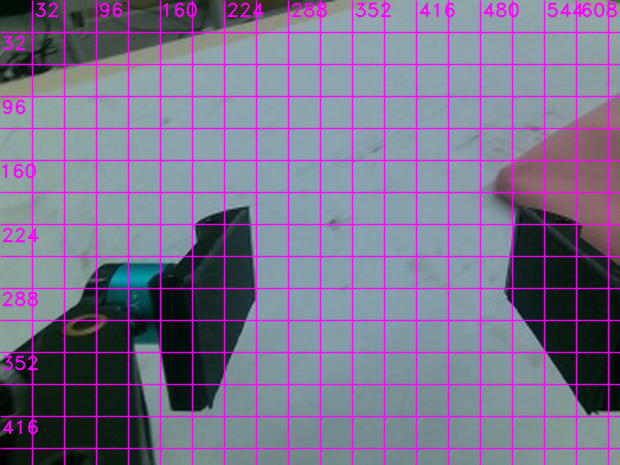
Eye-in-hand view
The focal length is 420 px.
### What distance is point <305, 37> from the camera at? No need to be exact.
Maybe 41 cm.

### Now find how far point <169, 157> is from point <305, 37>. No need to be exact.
It's about 21 cm.

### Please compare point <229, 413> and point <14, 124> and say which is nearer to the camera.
Pretty sure it's point <229, 413>.

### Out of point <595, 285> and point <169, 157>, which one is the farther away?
Point <169, 157> is the farther one.

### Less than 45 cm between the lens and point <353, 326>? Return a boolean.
true

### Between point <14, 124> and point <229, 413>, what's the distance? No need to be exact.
That's roughly 26 cm.

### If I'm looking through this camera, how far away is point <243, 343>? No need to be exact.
Maybe 19 cm.

